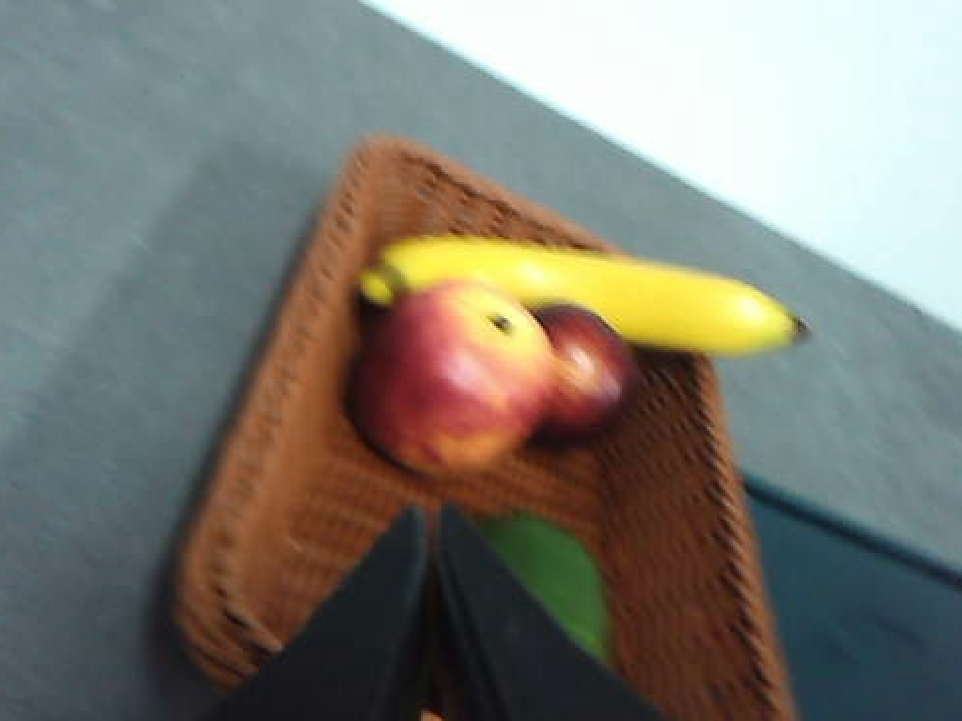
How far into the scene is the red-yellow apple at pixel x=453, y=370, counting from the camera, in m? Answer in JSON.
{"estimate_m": 0.313}
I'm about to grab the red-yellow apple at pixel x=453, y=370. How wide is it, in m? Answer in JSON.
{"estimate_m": 0.071}
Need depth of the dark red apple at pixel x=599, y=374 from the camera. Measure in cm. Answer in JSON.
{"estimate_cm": 36.8}
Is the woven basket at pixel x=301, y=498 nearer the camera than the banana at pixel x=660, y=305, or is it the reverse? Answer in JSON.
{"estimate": "woven basket"}
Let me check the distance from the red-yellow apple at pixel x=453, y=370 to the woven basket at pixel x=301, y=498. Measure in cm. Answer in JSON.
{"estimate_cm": 7.0}
